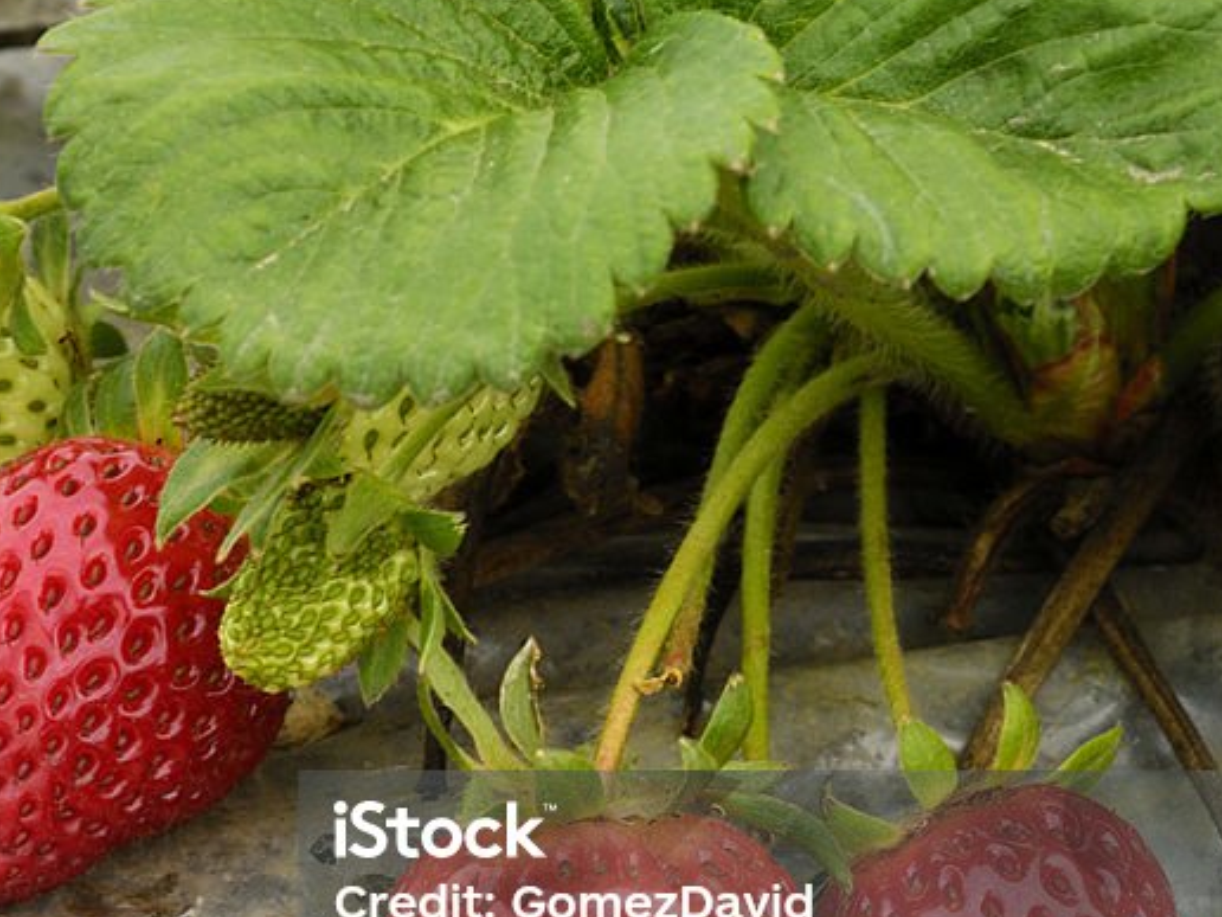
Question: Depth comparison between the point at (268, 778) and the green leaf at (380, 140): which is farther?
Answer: point at (268, 778)

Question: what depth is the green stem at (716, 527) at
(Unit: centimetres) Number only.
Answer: 35.8

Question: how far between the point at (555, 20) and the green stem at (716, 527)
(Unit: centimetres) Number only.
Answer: 5.0

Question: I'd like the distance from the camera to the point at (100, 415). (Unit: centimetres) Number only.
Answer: 37.0

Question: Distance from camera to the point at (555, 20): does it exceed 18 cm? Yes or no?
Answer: yes

